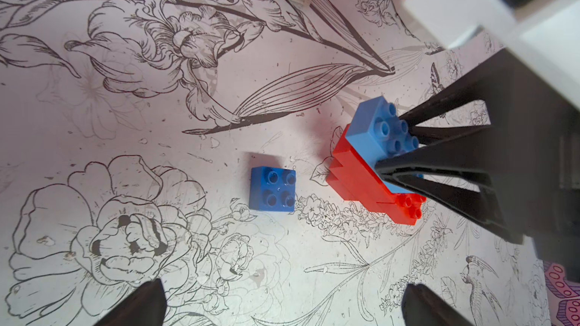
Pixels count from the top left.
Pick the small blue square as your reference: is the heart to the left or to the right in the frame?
Right.

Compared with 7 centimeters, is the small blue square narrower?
Yes.

